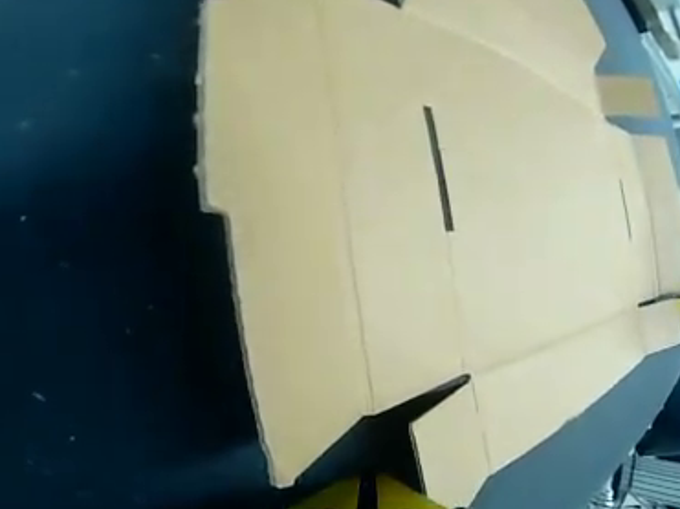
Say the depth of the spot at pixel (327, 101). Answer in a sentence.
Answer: From the lens, the spot at pixel (327, 101) is about 0.099 m away.
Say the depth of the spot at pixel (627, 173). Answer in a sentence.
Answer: From the lens, the spot at pixel (627, 173) is about 0.233 m away.
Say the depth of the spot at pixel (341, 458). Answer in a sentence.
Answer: From the lens, the spot at pixel (341, 458) is about 0.090 m away.
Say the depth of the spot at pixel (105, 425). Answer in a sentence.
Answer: From the lens, the spot at pixel (105, 425) is about 0.062 m away.
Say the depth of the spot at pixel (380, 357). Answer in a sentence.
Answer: From the lens, the spot at pixel (380, 357) is about 0.096 m away.
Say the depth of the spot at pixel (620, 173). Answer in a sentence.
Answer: From the lens, the spot at pixel (620, 173) is about 0.223 m away.
